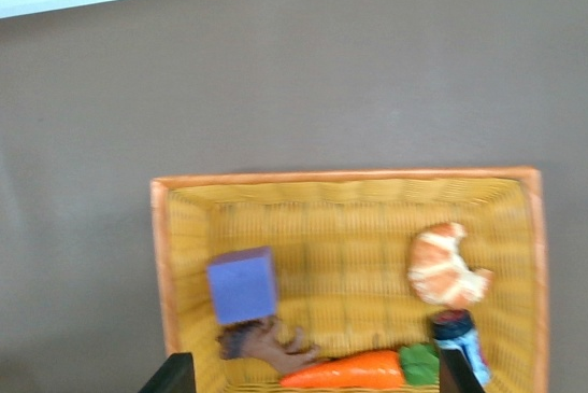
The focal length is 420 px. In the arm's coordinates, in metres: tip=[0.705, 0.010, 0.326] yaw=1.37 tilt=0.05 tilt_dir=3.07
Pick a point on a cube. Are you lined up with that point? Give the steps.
Cube: pixel (242, 281)
Going straight down, the gripper lands at: (336, 237)
Error right in the image ≈ -0.097 m
Error up in the image ≈ -0.035 m
Image right, in the arm's axes = (cos(yaw), sin(yaw)) = (cos(1.37), sin(1.37)) = (0.199, 0.980)
Image up, in the arm's axes = (-sin(yaw), cos(yaw)) = (-0.980, 0.199)
Move = error right × image right + error up × image up = -0.097 × (0.199, 0.980) + (-0.035) × (-0.980, 0.199) = (0.015, -0.102) m
Goal = tip + move = (0.705, 0.010) + (0.015, -0.102) = (0.720, -0.092) m
Distance to move = √(0.015² + (-0.102)²) = 0.103 m
Lined up (within 0.02 m)? 0.103 ≥ 0.02, so no
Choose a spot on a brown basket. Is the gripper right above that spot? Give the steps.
Brown basket: pixel (338, 229)
Going straight down, the gripper lands at: (336, 237)
Error right in the image ≈ 0.001 m
Error up in the image ≈ 0.008 m
Image right, in the arm's axes = (cos(yaw), sin(yaw)) = (cos(1.37), sin(1.37)) = (0.199, 0.980)
Image up, in the arm's axes = (-sin(yaw), cos(yaw)) = (-0.980, 0.199)
Move = error right × image right + error up × image up = 0.001 × (0.199, 0.980) + 0.008 × (-0.980, 0.199) = (-0.008, 0.003) m
Goal = tip + move = (0.705, 0.010) + (-0.008, 0.003) = (0.697, 0.013) m
Distance to move = √((-0.008)² + 0.003²) = 0.009 m
Lined up (within 0.02 m)? 0.009 < 0.02, so yes
